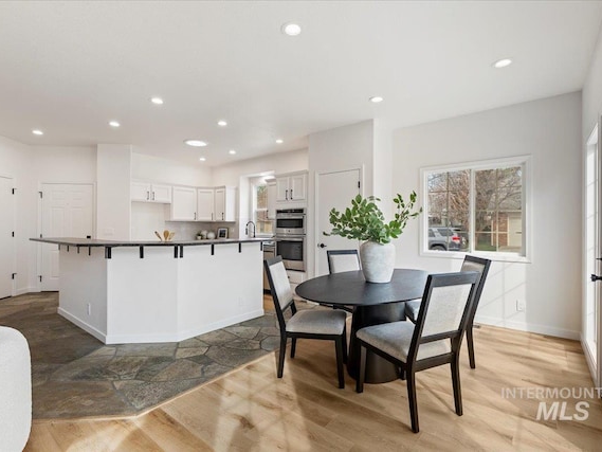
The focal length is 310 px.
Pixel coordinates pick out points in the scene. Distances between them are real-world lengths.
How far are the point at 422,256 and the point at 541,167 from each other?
1.67m

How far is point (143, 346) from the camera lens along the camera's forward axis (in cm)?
306

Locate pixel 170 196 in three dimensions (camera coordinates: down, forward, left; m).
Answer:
(-0.61, 6.22, 2.69)

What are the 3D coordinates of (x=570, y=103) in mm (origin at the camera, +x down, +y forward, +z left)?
(-1317, 3350, -2887)

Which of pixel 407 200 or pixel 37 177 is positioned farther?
pixel 37 177

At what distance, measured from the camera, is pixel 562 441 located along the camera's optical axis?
1.78 meters

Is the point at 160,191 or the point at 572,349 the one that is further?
the point at 160,191

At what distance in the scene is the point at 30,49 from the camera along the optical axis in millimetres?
2419

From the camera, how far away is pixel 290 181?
205 inches

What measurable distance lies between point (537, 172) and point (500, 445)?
2.98m

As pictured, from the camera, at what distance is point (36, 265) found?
212 inches

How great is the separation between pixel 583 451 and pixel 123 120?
17.5 feet

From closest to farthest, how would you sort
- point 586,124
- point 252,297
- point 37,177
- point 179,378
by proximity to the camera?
point 179,378 → point 586,124 → point 252,297 → point 37,177

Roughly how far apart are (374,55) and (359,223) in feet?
4.66

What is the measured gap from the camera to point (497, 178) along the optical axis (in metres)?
3.83

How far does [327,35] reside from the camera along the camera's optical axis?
7.51ft

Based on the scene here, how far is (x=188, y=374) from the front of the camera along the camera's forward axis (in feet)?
8.21

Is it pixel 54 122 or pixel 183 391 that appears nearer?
pixel 183 391

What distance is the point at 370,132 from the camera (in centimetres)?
412

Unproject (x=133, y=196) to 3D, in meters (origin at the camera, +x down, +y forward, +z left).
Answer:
(-0.55, 5.55, 3.09)

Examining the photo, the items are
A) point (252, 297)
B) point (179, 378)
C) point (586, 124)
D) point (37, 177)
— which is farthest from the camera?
point (37, 177)

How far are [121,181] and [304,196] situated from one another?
3.25 m

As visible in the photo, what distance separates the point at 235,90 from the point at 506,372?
3637 mm
